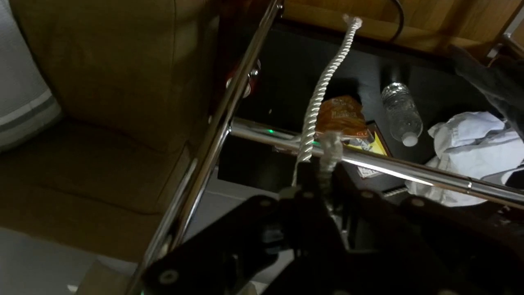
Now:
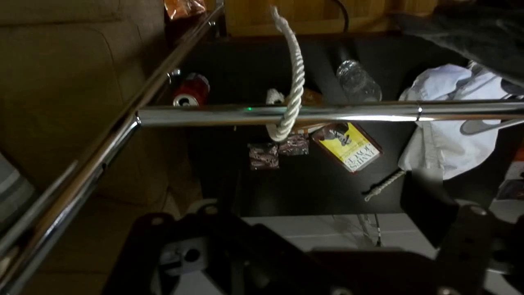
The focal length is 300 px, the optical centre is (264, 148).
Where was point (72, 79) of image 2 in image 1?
[130, 23]
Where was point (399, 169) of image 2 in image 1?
[404, 186]
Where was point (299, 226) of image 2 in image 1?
hidden
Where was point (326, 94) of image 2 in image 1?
[366, 105]
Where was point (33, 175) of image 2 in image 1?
[64, 99]
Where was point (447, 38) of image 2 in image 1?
[501, 102]
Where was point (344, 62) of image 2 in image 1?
[393, 83]
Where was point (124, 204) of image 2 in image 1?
[144, 147]
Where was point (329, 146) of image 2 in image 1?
hidden
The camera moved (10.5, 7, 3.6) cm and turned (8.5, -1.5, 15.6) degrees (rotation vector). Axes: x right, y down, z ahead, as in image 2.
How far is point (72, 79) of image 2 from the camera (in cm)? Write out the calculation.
Same point in image 1: (130, 23)
Lens distortion: small
Corrected for the turn = (130, 23) rotated by (-8.5, 1.5, -15.6) degrees = (123, 110)
Shift in x = 123 - 72 = 51 px
Pixels from centre = 123 - 264 = -141 px
Depth = (focal length × move right - pixels from centre × move ahead) / shift = (300 × 10.5 - (-141) × 3.6) / 51 = (3150 - (-507.6)) / 51 = 3657.6 / 51 = 71.7 cm
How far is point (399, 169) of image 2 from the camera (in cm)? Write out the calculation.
Same point in image 1: (404, 186)
Lens distortion: small
Corrected for the turn = (404, 186) rotated by (-8.5, 1.5, -15.6) degrees = (428, 191)
Shift in x = 428 - 399 = 29 px
Pixels from centre = 428 - 264 = 164 px
Depth = (focal length × move right - pixels from centre × move ahead) / shift = (300 × 10.5 - 164 × 3.6) / 29 = (3150 - 590.4) / 29 = 2559.6 / 29 = 88.3 cm
